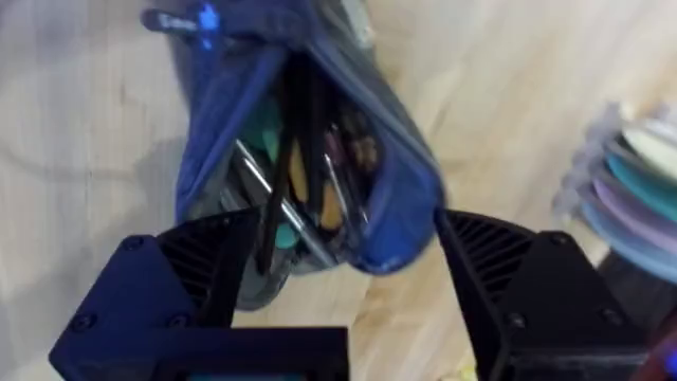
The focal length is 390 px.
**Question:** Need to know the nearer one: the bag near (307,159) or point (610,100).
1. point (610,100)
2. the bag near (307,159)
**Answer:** 2. the bag near (307,159)

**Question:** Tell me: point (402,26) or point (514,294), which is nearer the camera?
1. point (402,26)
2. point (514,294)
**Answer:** 2. point (514,294)

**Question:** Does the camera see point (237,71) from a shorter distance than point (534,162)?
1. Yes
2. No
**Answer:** 1. Yes

